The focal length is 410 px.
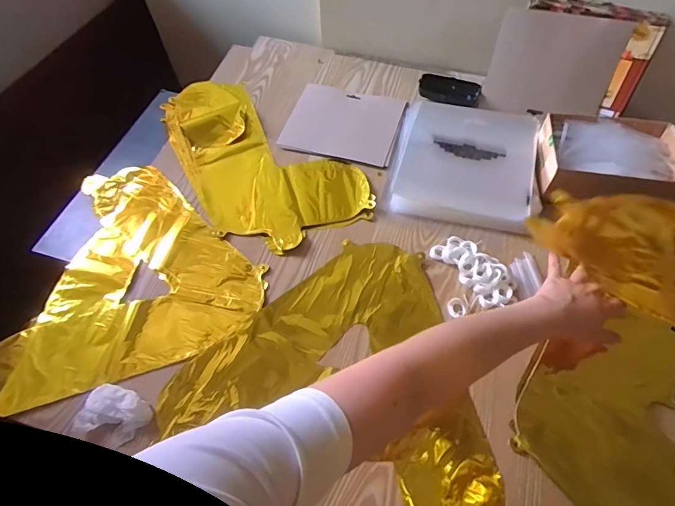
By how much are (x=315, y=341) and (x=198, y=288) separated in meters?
0.192

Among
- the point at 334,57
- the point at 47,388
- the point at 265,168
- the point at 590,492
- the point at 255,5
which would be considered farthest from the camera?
the point at 255,5

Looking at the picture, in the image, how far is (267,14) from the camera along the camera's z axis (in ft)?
4.776

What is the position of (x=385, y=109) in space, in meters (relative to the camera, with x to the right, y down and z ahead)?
(0.093, -0.279, 0.805)

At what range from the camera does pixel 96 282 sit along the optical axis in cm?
61.5

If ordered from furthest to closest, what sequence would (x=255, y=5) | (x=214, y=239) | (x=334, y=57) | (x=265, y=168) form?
(x=255, y=5) → (x=334, y=57) → (x=265, y=168) → (x=214, y=239)

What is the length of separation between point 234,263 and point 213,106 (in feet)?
1.194

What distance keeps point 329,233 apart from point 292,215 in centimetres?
6.7

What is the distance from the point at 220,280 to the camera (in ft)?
1.985

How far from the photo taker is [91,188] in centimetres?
71.6

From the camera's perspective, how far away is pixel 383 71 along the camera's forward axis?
849 millimetres

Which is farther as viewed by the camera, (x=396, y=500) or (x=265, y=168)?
(x=265, y=168)

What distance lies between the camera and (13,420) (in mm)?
506

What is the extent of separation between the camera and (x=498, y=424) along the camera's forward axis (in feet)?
1.598

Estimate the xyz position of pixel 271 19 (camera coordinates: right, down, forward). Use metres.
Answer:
(-0.236, -0.835, 1.479)

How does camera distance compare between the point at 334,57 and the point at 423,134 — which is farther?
the point at 334,57

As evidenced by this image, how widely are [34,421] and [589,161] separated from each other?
0.827 m

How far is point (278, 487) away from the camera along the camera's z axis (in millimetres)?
256

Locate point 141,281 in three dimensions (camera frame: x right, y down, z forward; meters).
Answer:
(-0.288, 0.042, 0.608)

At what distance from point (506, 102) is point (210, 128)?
0.543 meters

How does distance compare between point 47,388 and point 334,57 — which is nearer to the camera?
point 47,388

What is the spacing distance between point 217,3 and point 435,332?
133.7 cm

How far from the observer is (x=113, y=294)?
0.588 metres
